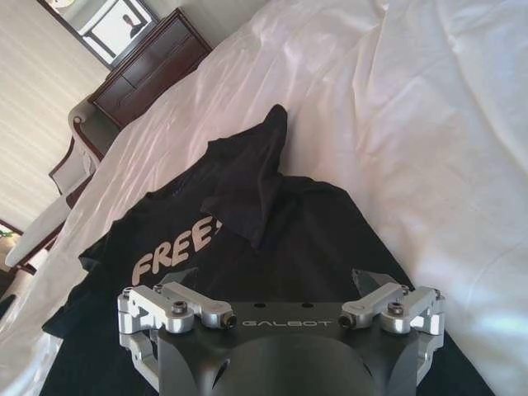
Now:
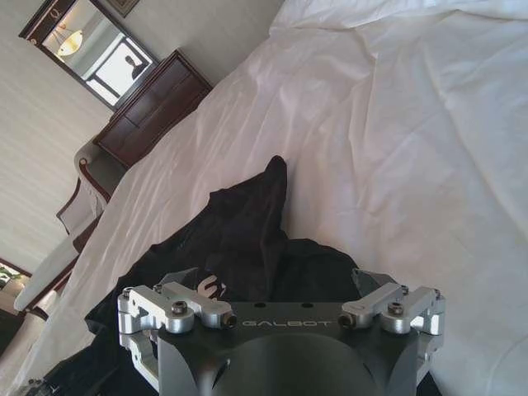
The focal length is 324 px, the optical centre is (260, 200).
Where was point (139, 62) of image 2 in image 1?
[138, 21]
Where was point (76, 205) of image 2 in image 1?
[69, 164]
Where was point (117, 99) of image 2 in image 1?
[113, 58]
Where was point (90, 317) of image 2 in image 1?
[84, 254]
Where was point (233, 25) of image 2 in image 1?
out of view
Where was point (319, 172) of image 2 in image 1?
[320, 119]
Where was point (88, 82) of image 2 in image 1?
[85, 38]
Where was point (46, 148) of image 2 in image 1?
[39, 105]
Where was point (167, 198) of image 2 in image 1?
[163, 150]
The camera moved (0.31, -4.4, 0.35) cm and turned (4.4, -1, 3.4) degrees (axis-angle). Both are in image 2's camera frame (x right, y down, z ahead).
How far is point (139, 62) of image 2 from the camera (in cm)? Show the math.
Same point in image 1: (138, 21)
Lens distortion: small
Without the rotation = (138, 21) rotated by (-4.4, 1, -3.4) degrees = (140, 60)
Disparity in y = 60 - 62 = -2 px, too small to triangulate
Estimated depth ≈ 317.6 cm
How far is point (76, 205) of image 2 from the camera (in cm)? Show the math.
Same point in image 1: (69, 164)
Lens distortion: small
Without the rotation = (69, 164) rotated by (-4.4, 1, -3.4) degrees = (76, 200)
Disparity in y = 200 - 205 = -5 px, too small to triangulate
Estimated depth ≈ 355.1 cm
